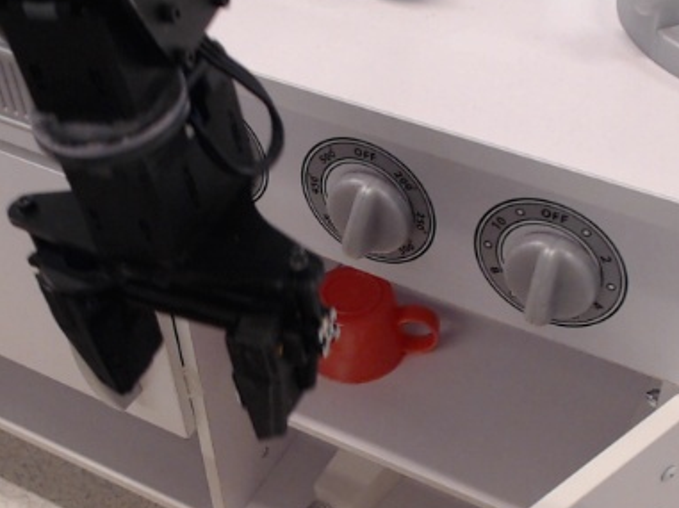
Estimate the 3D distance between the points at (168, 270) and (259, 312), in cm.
2.7
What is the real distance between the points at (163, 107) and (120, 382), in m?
0.114
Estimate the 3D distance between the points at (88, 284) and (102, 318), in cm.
1.4
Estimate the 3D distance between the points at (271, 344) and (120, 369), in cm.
7.5
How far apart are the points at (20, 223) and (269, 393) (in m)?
0.088
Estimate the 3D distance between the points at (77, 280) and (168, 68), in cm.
8.9
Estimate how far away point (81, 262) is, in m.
0.322
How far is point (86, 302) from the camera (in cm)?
32.0
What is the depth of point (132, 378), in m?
0.354
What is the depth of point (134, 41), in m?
0.251
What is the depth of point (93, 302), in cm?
32.2
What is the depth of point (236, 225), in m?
0.299
